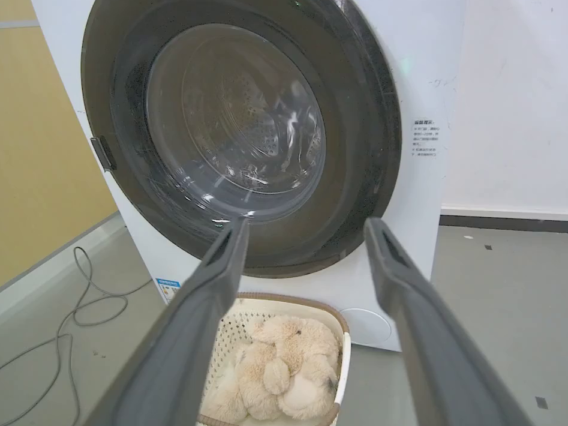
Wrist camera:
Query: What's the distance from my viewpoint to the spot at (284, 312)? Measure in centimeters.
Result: 60.5
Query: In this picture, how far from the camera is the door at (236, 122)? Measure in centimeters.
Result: 49.3
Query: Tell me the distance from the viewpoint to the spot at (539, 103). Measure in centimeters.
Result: 67.4
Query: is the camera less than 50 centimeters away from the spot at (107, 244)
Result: no
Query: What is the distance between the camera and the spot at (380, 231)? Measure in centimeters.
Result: 9.9
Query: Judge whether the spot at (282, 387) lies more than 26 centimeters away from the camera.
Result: yes
